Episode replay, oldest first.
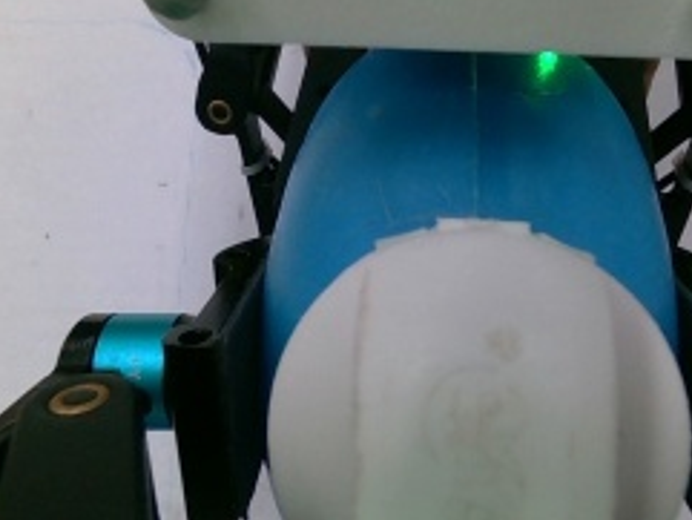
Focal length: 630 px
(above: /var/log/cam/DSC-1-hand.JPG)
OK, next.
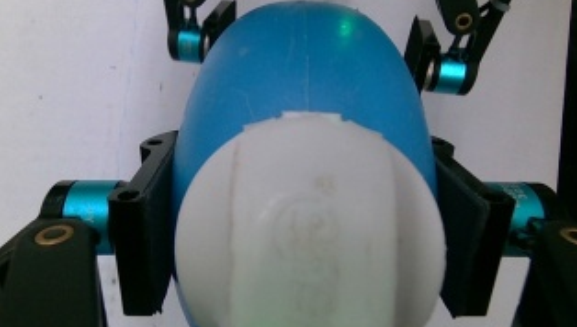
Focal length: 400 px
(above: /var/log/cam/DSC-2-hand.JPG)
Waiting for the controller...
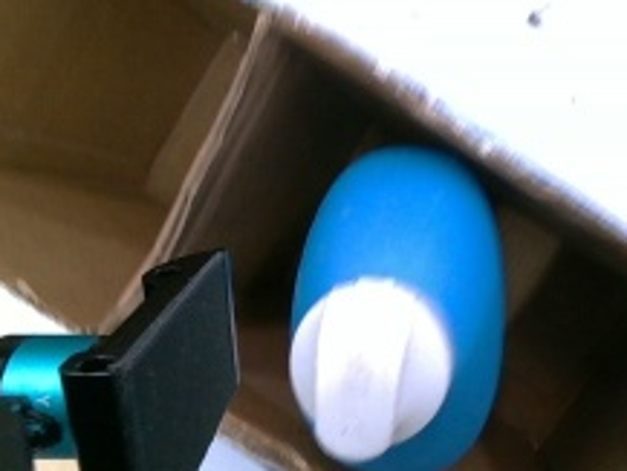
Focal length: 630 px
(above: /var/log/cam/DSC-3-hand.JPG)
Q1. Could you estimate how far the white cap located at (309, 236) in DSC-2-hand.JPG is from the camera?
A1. ~5.5 centimetres

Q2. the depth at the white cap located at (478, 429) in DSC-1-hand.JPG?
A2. ~5.3 centimetres

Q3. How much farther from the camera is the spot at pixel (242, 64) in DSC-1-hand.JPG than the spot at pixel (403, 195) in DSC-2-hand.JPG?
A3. 5.6 centimetres

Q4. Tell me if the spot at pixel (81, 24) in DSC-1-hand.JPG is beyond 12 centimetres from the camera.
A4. Yes

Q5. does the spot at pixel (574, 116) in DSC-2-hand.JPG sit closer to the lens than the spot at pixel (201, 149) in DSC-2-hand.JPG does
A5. No

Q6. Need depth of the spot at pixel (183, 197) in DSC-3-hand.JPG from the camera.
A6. ~16.5 centimetres

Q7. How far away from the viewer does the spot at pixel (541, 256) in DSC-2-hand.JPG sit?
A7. ~7.3 centimetres

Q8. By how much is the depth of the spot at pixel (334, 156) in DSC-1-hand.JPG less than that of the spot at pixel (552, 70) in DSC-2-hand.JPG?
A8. 19.4 centimetres

